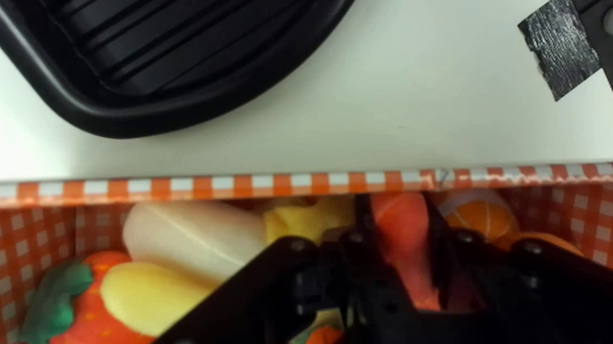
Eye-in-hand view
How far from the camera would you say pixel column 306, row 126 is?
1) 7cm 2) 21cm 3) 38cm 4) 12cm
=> 2
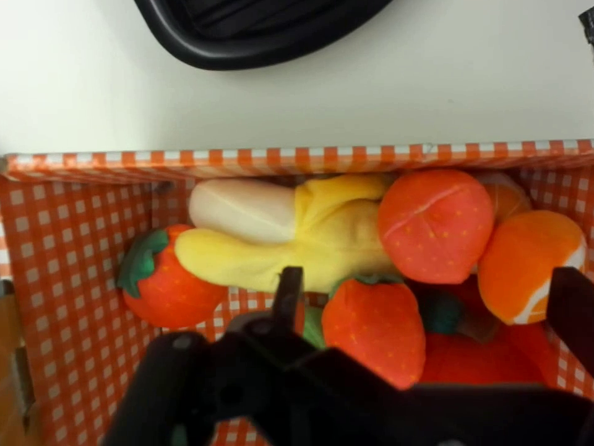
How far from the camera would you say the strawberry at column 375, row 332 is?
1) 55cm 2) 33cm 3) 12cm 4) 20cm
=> 4
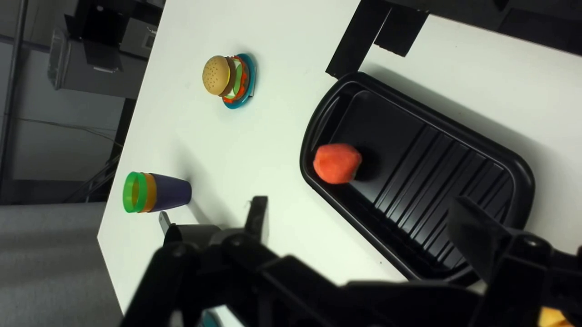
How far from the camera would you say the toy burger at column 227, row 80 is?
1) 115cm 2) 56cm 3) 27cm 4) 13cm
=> 2
